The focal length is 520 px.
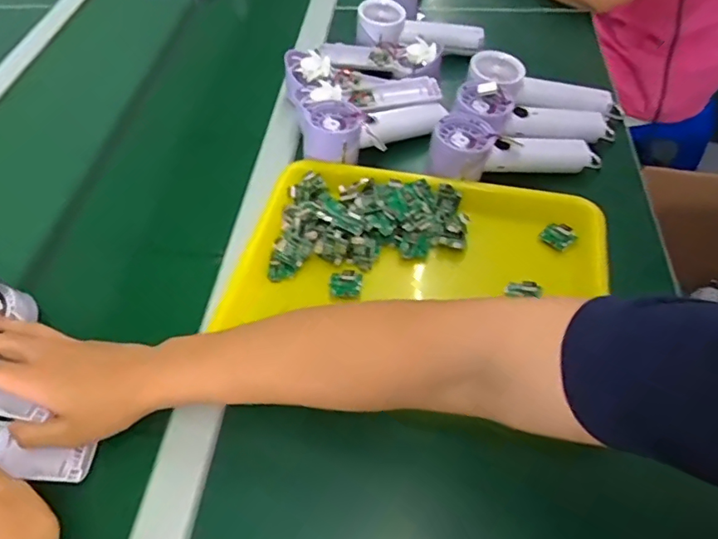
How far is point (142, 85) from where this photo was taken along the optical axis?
896 mm

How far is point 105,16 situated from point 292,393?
82.7 cm

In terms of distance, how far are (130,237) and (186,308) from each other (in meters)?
0.165

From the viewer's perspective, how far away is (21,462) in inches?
16.10

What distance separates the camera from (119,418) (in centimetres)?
39.6

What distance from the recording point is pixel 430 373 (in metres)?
0.312

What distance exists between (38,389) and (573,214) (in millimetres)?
495

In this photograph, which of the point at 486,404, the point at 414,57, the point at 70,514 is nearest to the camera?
the point at 486,404

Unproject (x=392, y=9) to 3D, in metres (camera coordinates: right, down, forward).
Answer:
(0.044, -0.345, 0.691)

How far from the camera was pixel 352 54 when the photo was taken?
700 mm

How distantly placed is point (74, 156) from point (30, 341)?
2.046 ft

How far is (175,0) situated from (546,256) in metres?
0.790

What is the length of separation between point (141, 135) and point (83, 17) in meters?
0.217

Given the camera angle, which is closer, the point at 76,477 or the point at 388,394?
the point at 388,394

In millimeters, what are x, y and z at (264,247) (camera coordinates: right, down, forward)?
(-96, -23, 527)

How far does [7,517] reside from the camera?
346 mm

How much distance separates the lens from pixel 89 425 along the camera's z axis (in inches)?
15.48

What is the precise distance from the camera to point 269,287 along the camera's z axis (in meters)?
0.506

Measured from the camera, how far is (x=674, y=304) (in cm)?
27.5

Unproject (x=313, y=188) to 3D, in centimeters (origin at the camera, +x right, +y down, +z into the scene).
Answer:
(-4.9, -8.8, 56.0)

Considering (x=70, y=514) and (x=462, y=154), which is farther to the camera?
(x=462, y=154)

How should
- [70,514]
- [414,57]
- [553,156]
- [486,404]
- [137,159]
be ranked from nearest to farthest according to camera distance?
[486,404], [70,514], [553,156], [414,57], [137,159]

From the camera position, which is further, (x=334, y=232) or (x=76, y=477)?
(x=334, y=232)
